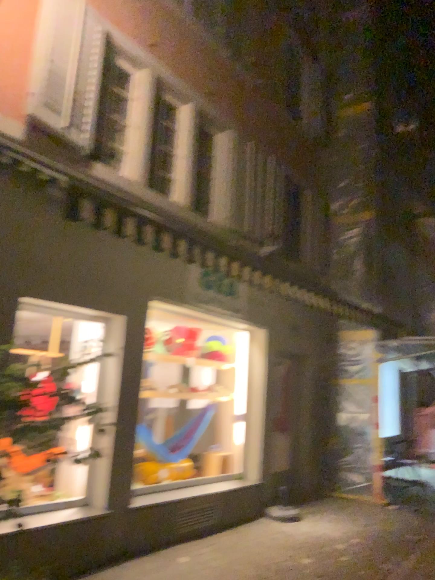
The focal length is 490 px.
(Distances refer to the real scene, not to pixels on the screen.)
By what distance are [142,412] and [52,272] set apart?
1572mm

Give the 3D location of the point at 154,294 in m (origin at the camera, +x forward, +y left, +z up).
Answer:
(4.80, 0.62, -0.11)

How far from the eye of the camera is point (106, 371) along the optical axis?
14.9 feet

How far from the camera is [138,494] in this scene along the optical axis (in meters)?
4.47

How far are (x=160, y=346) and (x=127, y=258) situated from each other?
0.95 m

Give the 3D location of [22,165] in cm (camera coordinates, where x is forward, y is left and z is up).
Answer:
(396, 158, 96)

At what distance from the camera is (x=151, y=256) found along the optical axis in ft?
15.5

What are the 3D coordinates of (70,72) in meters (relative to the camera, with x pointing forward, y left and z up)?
(4.12, 1.24, 1.79)

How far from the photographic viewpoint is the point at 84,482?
13.9 feet

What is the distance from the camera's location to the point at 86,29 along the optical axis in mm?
4102

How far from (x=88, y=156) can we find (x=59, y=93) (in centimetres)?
56

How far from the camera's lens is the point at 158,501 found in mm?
4570

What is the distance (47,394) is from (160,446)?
7.87 feet

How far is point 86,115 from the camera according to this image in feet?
13.8

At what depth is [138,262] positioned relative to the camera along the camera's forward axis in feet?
15.3

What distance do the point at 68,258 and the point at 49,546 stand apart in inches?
91.3

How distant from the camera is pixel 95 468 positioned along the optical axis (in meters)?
4.22
